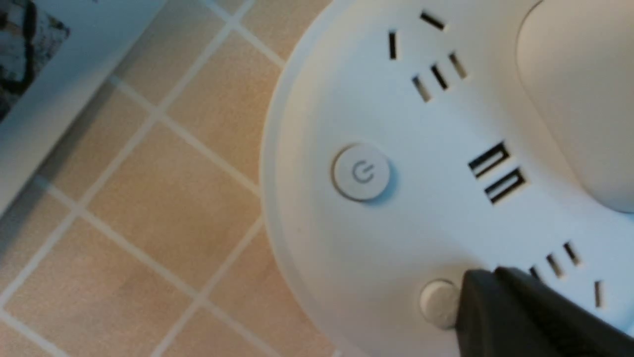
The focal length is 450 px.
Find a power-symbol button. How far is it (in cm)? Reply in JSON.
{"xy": [361, 172], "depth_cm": 11.4}
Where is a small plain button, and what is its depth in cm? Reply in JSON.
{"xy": [439, 303], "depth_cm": 11.6}
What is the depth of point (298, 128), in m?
0.114
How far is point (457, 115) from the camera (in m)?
0.118
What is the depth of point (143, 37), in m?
0.136
